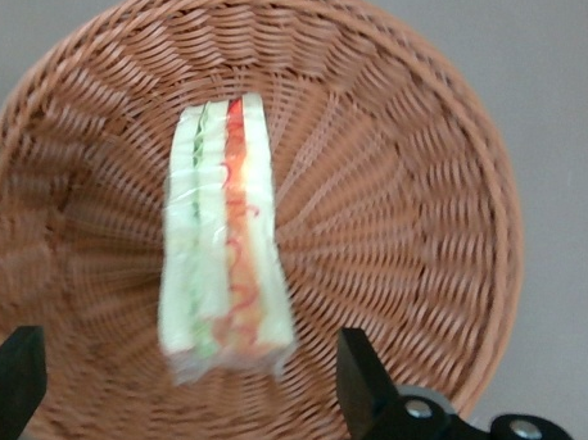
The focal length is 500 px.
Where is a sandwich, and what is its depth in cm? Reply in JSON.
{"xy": [222, 240], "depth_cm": 20.7}
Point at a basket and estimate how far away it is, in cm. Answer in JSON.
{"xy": [396, 184], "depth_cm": 29.8}
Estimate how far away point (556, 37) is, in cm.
30.3
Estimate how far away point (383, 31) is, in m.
0.251
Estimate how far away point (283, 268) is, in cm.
30.2
